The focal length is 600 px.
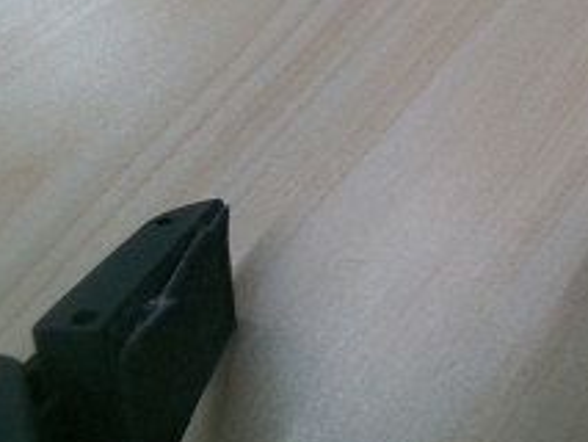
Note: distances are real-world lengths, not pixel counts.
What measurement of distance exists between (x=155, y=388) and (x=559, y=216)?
0.257 feet

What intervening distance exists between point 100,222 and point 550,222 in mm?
87

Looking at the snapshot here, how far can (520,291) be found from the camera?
0.103m

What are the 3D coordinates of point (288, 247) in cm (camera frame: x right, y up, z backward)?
(-0.1, -0.5, -11.5)

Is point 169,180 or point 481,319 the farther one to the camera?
point 169,180

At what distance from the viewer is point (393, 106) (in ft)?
0.412

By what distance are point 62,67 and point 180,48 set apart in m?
0.026

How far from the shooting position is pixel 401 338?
104mm

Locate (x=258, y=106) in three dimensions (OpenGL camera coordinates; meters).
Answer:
(-0.007, 0.025, -0.131)

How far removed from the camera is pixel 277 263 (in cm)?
11.4

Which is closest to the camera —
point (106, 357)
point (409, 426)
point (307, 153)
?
point (106, 357)

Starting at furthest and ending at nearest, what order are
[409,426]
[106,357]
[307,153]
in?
[307,153] → [409,426] → [106,357]

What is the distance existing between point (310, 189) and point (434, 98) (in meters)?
0.034

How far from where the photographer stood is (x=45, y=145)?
134 mm

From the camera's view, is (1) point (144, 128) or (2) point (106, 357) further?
(1) point (144, 128)

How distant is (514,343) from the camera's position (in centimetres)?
10.0

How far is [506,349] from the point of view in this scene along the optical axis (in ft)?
0.327

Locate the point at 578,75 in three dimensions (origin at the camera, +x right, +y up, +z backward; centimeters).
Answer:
(6.2, 3.2, -12.2)

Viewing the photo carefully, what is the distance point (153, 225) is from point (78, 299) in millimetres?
18

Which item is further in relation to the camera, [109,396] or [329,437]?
[329,437]

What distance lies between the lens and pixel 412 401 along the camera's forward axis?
0.099 meters

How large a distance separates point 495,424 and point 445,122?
6.0cm

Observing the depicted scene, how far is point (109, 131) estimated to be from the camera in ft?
0.437
